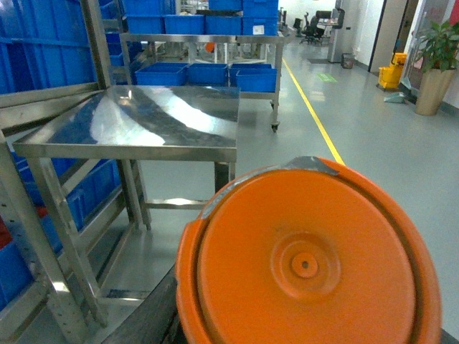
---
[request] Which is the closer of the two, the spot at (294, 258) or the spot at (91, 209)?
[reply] the spot at (294, 258)
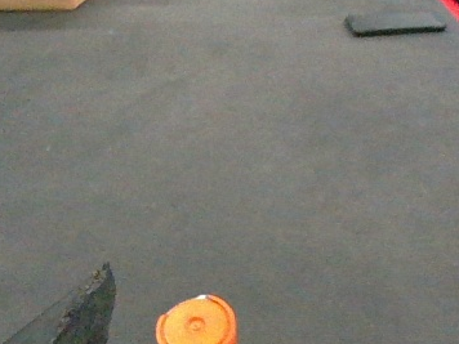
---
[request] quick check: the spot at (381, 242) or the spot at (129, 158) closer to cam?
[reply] the spot at (381, 242)
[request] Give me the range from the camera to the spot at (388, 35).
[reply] approx. 90.4cm
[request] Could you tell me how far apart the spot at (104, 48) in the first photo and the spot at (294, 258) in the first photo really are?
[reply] approx. 126.5cm
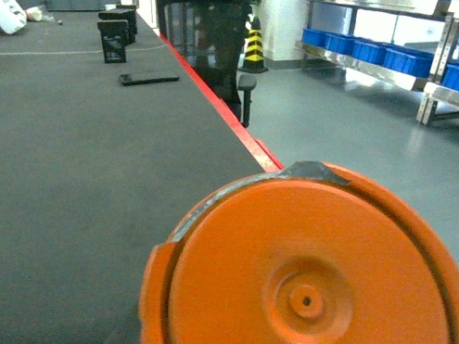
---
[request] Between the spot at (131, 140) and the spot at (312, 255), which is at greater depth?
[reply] the spot at (131, 140)
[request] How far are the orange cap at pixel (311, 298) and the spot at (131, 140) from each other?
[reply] approx. 68.9cm
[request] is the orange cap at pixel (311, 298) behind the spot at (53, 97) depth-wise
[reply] nope
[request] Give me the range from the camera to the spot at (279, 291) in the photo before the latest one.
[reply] approx. 41.7cm
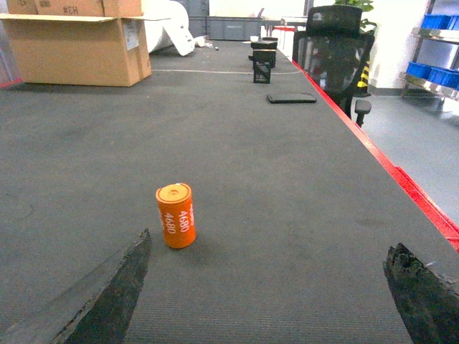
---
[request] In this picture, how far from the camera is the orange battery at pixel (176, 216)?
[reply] approx. 36.3cm
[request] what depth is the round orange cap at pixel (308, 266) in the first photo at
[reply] approx. 7.1cm
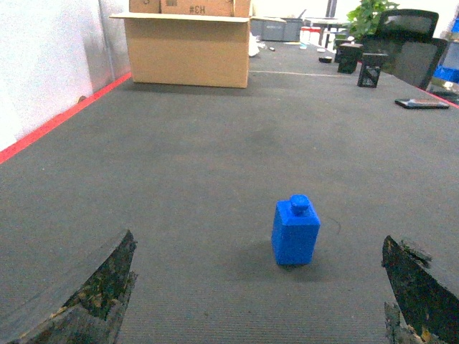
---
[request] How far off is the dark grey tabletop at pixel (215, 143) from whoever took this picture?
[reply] approx. 68.8cm
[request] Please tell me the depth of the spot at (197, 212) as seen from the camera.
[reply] approx. 45.8cm
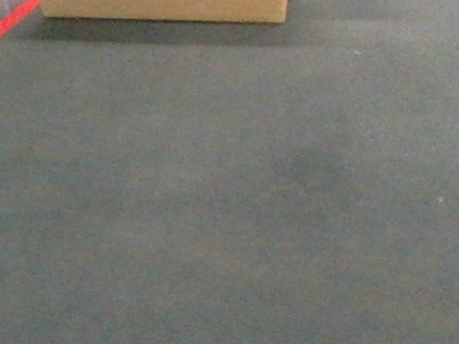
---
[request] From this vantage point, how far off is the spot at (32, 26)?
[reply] approx. 107.2cm
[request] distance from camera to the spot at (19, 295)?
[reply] approx. 46.8cm
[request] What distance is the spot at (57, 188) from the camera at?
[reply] approx. 60.6cm
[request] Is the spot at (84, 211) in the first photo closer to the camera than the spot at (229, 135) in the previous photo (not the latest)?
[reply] nope
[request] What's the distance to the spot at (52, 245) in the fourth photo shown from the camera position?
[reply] approx. 39.4cm
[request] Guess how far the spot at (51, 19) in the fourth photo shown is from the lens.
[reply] approx. 94.8cm
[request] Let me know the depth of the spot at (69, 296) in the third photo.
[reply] approx. 36.8cm
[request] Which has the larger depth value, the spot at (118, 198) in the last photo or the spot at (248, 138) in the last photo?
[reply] the spot at (248, 138) in the last photo
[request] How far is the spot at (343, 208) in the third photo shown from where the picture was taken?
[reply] approx. 7.2cm
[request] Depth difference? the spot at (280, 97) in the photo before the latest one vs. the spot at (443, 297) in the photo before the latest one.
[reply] approx. 99.5cm
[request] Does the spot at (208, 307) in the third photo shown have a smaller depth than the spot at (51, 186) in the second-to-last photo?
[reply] yep
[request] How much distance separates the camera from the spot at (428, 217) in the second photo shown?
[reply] approx. 48.7cm
